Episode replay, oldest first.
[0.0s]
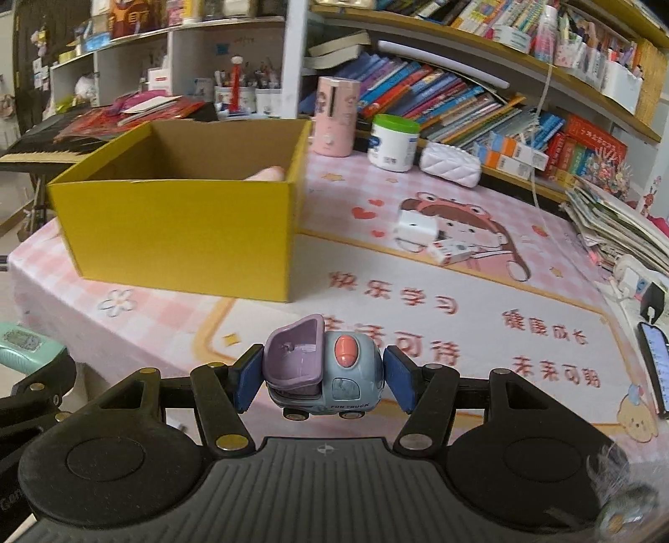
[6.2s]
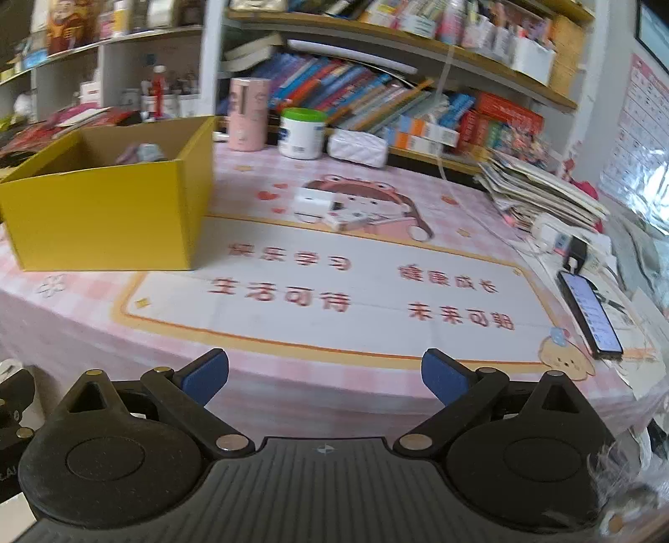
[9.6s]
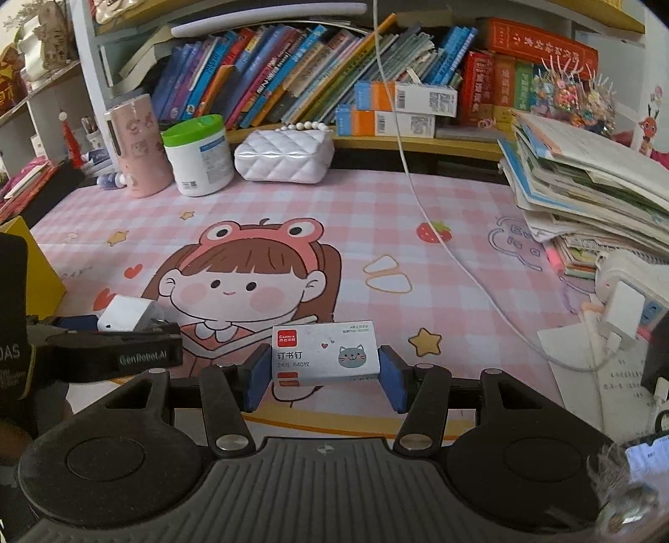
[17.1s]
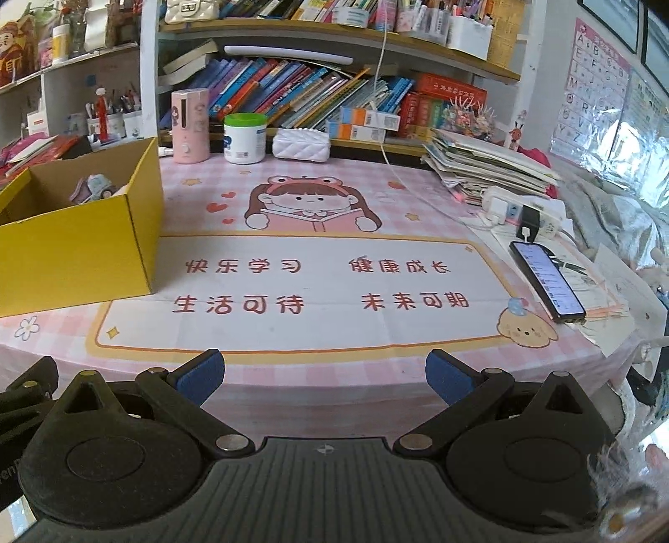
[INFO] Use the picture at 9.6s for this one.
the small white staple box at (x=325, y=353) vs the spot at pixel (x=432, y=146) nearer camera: The small white staple box at (x=325, y=353).
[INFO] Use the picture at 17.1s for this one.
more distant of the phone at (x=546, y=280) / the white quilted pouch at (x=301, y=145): The white quilted pouch.
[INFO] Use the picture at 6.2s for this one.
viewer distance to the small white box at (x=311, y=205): 0.417 meters.
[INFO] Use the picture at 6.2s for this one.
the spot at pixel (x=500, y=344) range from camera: 0.288 meters.
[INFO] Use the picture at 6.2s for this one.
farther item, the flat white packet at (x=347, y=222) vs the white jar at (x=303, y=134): The white jar.
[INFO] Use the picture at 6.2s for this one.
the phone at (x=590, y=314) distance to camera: 0.319 meters.
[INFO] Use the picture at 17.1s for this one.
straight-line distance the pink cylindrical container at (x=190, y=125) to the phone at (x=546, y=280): 0.708 meters.
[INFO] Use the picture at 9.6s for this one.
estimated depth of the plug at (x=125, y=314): 0.228 meters.
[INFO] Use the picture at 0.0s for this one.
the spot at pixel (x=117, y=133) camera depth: 0.522 meters.
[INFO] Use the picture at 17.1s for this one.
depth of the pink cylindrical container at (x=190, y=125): 0.556 meters.
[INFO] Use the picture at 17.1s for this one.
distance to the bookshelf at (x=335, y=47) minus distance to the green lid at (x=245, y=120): 0.089 meters.
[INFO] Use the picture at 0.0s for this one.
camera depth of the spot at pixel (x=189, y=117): 0.630 meters.
